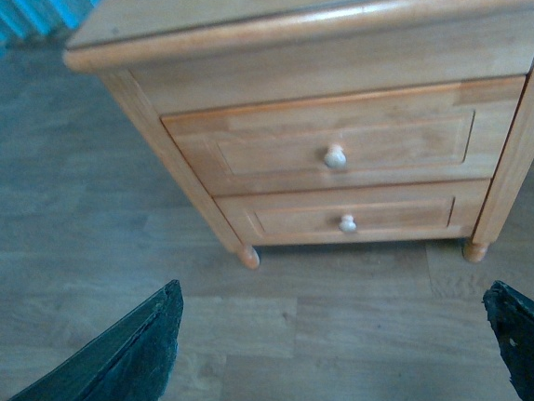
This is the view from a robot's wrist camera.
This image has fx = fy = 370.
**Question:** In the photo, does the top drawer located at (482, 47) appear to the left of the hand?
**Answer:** no

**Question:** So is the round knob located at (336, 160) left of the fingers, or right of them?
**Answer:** right

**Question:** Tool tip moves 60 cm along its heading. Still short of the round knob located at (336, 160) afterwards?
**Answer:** no

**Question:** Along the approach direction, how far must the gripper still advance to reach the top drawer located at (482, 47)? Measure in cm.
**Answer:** 26.5 cm

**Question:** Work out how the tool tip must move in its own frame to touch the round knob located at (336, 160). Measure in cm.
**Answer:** right 3.3 cm, down 9.5 cm, forward 31.2 cm

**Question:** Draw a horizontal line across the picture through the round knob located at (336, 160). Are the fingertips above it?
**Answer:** no

